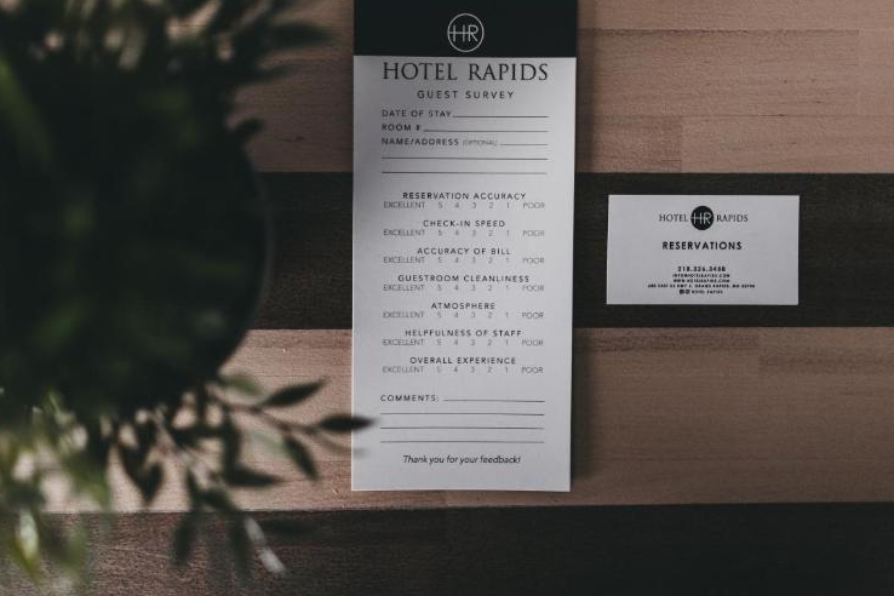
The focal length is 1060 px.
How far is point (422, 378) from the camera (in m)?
0.489
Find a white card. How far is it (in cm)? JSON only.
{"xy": [464, 240], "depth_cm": 48.7}
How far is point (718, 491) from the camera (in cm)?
49.4
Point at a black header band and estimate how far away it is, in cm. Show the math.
Location: (465, 26)
Endpoints: (354, 23), (577, 26)
Size in the image = sqrt((577 - 354)**2 + (26 - 23)**2) = 223 px
Real size ~ 10.2 cm
Depth = focal length * real size / size in the image = 1060 * 10.2 / 223 = 48.5 cm
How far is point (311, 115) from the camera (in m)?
0.483
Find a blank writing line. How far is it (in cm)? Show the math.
Location: (460, 442)
Endpoints: (379, 441), (542, 442)
Size in the image = sqrt((542 - 379)**2 + (442 - 441)**2) = 163 px
Real size ~ 7.6 cm
Depth = focal length * real size / size in the image = 1060 * 7.6 / 163 = 49.4 cm
